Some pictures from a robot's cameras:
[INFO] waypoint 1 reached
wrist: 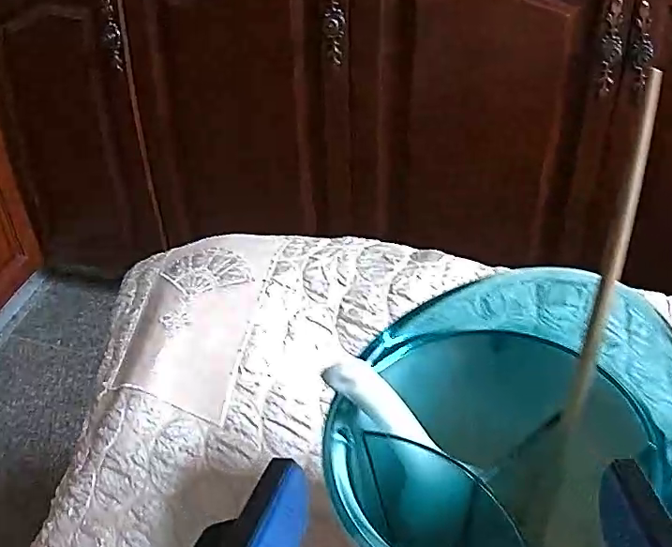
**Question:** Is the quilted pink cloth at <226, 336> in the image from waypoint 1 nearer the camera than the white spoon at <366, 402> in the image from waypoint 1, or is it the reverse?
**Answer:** The white spoon is nearer the lens.

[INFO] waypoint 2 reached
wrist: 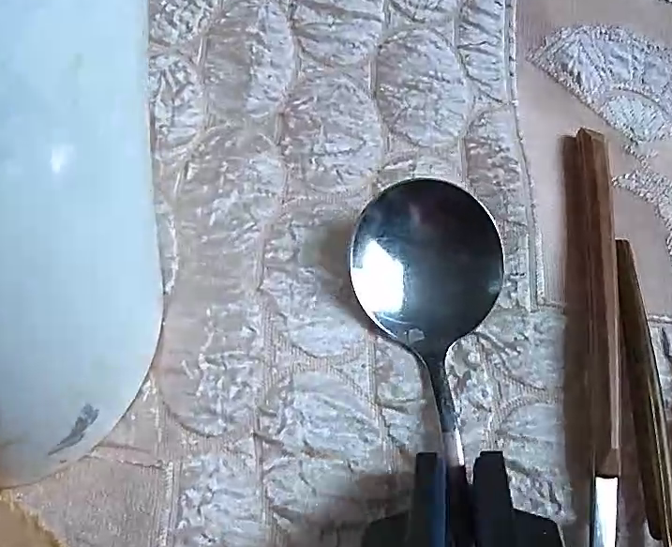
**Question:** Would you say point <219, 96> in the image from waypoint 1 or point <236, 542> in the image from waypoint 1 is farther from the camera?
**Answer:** The more distant is point <219, 96> in the image from waypoint 1.

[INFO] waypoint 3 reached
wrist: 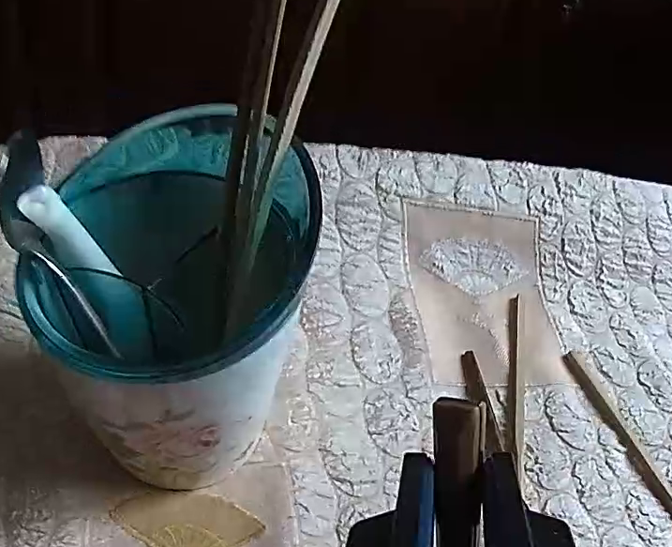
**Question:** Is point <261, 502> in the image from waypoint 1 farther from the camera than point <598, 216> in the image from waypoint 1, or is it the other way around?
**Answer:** The more distant is point <598, 216> in the image from waypoint 1.

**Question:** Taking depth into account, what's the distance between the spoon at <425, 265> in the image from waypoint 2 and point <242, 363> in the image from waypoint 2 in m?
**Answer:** Somewhere around 0.052 meters.

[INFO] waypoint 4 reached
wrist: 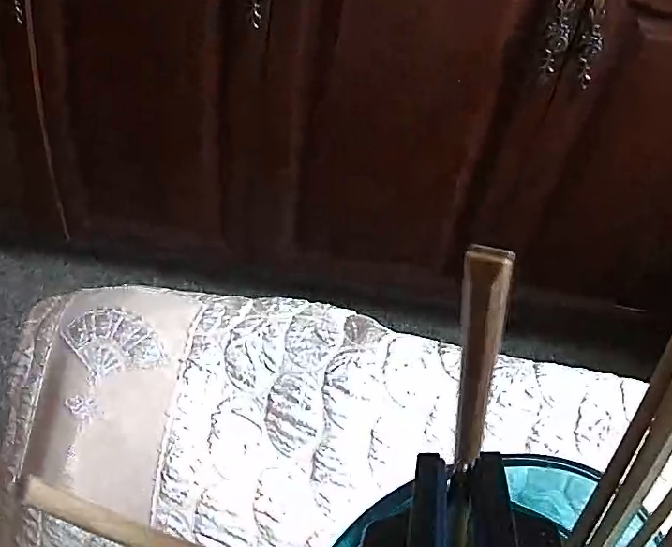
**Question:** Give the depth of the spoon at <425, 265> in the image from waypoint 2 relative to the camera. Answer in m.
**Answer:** It's about 0.146 meters away.

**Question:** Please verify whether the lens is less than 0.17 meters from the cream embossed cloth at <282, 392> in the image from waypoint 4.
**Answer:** No.

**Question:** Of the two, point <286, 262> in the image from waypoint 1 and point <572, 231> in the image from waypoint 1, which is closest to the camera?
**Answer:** Going with point <286, 262> in the image from waypoint 1.

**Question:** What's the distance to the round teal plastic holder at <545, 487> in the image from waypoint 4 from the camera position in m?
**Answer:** Approximately 0.169 meters.

